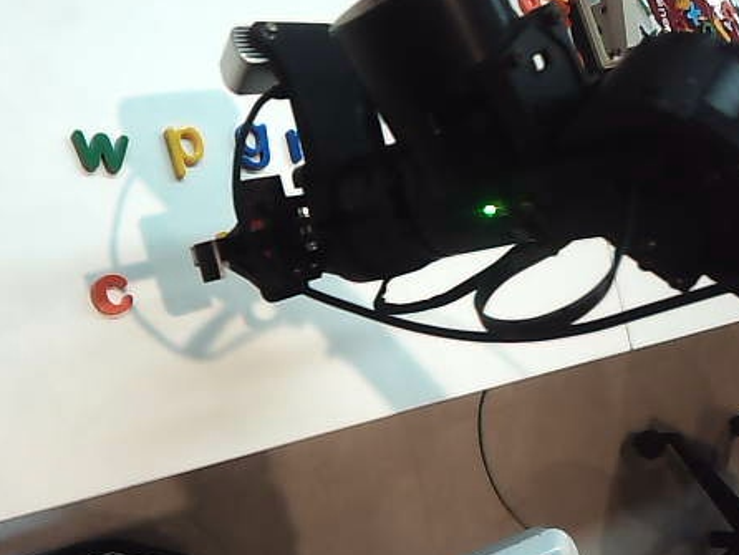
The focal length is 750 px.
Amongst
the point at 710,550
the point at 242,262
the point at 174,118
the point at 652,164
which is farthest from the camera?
the point at 710,550

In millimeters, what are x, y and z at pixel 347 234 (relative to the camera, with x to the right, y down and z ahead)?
(-10, -20, 345)

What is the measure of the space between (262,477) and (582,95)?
114.2 centimetres

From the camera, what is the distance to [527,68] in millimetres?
262

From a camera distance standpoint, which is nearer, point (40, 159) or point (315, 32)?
point (315, 32)

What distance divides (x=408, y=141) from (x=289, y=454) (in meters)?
1.13

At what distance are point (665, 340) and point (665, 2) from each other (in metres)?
0.37

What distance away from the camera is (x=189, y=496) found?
4.024 ft

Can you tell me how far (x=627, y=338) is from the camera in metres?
0.70

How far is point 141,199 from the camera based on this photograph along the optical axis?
1.534 ft

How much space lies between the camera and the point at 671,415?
6.471ft

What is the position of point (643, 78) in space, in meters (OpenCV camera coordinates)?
(0.086, -0.062, 0.245)

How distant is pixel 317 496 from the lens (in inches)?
53.43

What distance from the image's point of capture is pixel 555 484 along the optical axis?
66.72 inches

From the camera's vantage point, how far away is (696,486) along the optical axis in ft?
6.47

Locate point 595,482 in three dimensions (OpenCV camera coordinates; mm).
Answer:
(534, 486, 1765)

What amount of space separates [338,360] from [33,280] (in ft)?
0.67

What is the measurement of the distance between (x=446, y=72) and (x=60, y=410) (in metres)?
0.29

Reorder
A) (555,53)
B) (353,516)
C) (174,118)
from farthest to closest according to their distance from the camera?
(353,516) → (174,118) → (555,53)

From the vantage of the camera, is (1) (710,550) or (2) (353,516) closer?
(2) (353,516)

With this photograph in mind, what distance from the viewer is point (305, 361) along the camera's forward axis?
1.661 feet

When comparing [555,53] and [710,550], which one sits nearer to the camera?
[555,53]

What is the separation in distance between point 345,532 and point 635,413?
896mm
